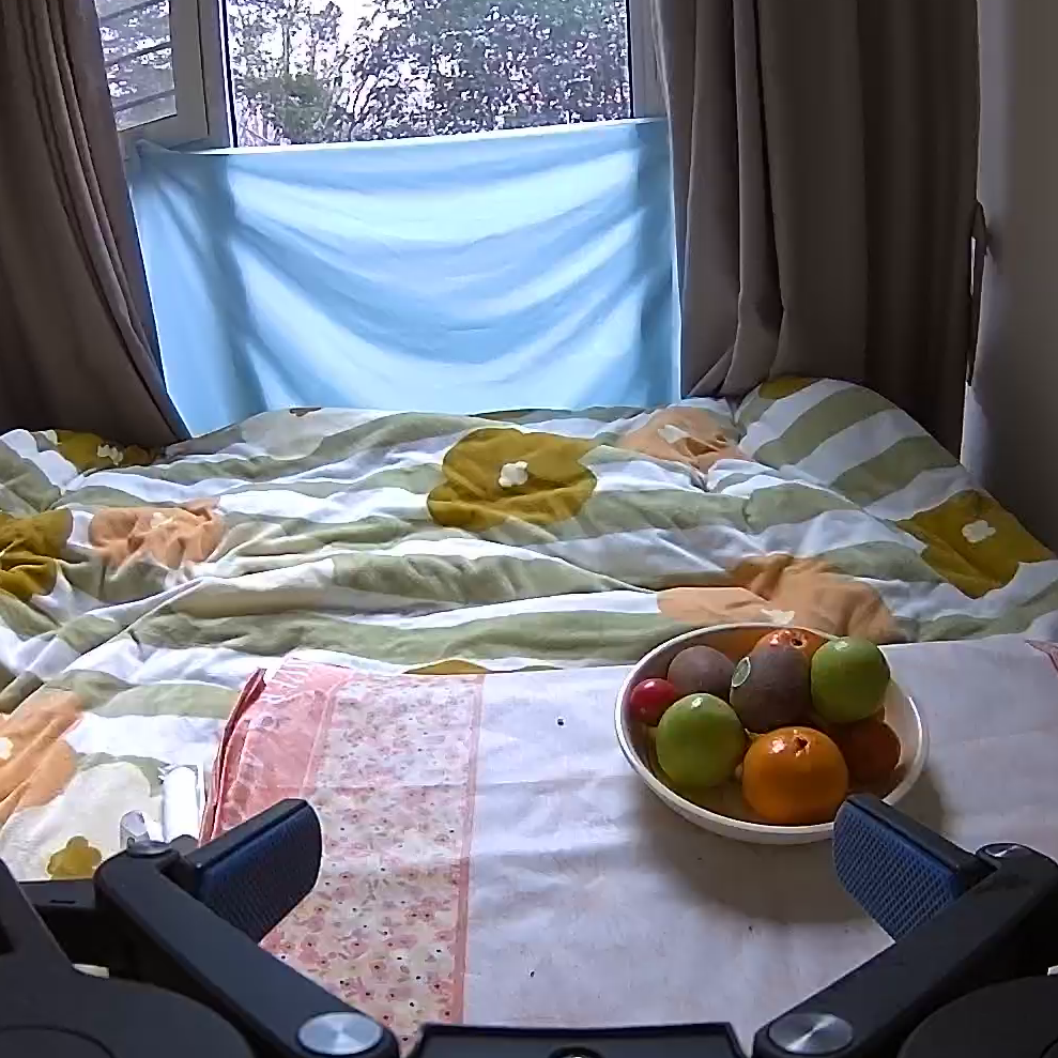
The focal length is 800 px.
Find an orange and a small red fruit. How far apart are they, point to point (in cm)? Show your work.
Orange: at (793, 771), depth: about 42.9 cm
Small red fruit: at (650, 694), depth: about 50.8 cm
Difference across the image: about 8.2 cm
Depth difference = 50.8 - 42.9 = 7.9 cm
Straight-line distance = sqrt(difference across the image^2 + depth difference^2) = sqrt(8.2^2 + 7.9^2) = 11.4 cm
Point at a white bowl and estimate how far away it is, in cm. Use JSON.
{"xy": [906, 719], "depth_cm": 49.3}
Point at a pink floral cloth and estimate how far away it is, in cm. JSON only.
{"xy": [377, 748], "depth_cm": 53.2}
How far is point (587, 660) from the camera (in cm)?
89.9
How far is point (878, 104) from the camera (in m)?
1.210
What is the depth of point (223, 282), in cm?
152.2
